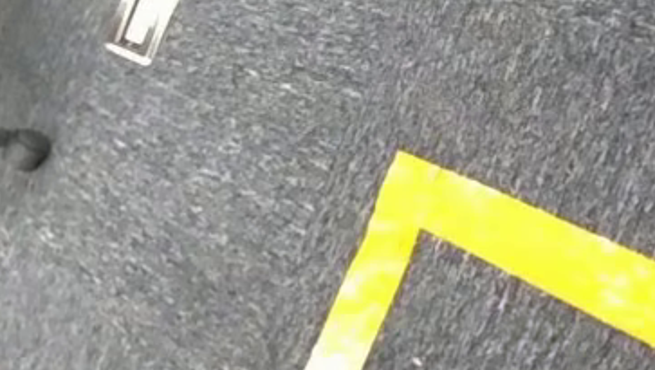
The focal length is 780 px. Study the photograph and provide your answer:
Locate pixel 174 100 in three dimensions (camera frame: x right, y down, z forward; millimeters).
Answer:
(-202, -115, 1055)

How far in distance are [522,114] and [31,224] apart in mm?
822

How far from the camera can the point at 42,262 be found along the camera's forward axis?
1.19m

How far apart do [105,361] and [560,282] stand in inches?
24.98

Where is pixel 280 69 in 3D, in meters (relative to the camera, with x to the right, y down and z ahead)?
(-0.054, -0.139, 0.929)

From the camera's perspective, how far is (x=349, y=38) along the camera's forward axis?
864 millimetres

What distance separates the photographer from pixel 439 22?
2.578 feet

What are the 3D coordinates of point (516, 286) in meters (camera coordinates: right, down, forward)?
(0.166, 0.087, 0.680)

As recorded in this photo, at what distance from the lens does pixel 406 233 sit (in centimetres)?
76.7

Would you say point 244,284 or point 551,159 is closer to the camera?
point 551,159

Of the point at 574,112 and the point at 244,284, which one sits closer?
the point at 574,112

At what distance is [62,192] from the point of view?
3.908 ft

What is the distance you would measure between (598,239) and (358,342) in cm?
26.6

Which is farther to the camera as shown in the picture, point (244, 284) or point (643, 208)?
point (244, 284)

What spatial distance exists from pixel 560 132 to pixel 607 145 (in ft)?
0.15

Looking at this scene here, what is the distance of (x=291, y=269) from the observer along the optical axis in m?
0.86

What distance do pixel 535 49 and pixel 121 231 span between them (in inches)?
24.53

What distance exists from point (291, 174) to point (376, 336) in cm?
21.4

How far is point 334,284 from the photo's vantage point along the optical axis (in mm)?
818

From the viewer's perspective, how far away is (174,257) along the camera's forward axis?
99.8 cm

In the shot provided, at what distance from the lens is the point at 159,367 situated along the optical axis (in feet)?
3.21
